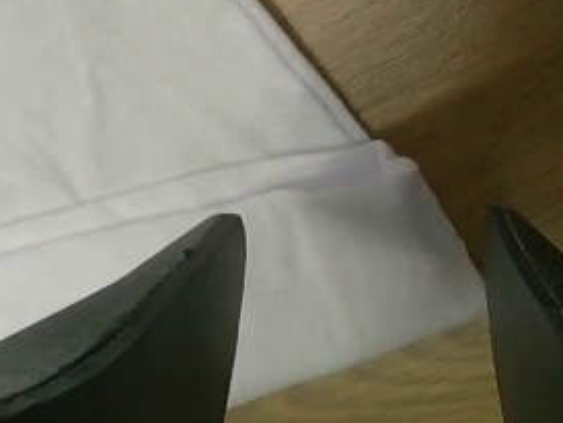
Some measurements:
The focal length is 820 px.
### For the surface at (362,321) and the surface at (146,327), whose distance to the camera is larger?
The surface at (362,321), I'd say.

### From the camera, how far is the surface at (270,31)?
Its depth is about 18 cm.

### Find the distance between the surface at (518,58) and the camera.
16 cm or so.

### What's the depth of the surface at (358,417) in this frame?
Its depth is about 20 cm.

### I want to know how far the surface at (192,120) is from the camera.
19 cm, roughly.

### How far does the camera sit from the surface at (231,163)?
About 19 cm.

